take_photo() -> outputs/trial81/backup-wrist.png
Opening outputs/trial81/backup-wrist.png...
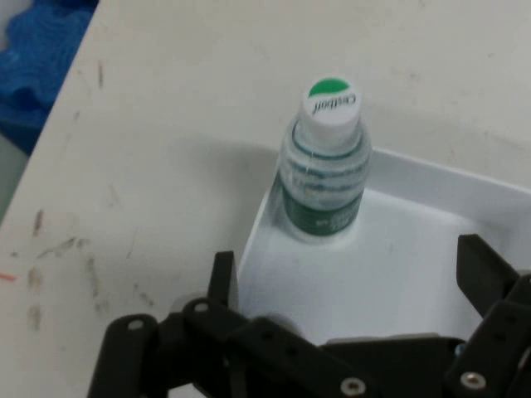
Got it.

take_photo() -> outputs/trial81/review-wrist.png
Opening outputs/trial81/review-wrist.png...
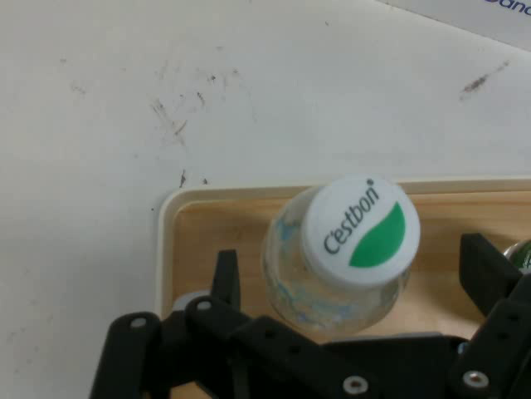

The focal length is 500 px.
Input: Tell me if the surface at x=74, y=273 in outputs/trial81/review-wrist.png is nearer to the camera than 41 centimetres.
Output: Yes.
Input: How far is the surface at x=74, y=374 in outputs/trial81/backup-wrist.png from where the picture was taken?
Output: About 40.1 centimetres.
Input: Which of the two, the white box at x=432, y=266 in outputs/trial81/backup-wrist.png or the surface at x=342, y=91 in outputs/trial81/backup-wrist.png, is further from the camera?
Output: The white box at x=432, y=266 in outputs/trial81/backup-wrist.png.
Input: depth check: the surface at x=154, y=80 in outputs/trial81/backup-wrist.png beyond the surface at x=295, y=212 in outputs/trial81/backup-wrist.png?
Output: Yes.
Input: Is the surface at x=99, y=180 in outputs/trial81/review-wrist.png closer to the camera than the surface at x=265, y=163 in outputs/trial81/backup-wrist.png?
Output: Yes.
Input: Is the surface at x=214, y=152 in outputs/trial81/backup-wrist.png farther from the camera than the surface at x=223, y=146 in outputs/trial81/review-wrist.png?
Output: Yes.
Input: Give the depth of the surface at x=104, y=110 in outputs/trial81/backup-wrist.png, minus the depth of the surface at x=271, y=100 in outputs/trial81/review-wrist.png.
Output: 13.0 centimetres.
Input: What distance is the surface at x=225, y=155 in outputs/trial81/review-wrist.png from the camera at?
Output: About 34.3 centimetres.
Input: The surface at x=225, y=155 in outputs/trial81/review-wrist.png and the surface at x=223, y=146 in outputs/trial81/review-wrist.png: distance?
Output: About 0.7 centimetres.
